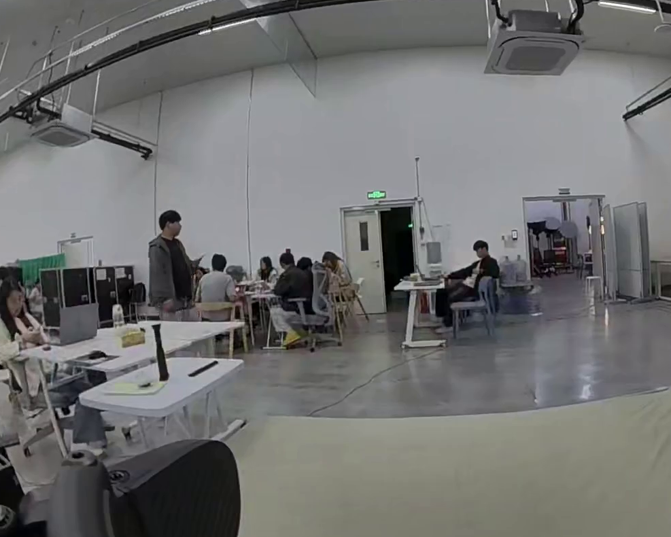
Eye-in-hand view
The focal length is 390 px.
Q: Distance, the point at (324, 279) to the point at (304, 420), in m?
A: 3.51m.
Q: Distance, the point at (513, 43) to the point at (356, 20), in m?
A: 3.79m.
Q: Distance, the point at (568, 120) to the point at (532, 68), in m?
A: 3.43m.
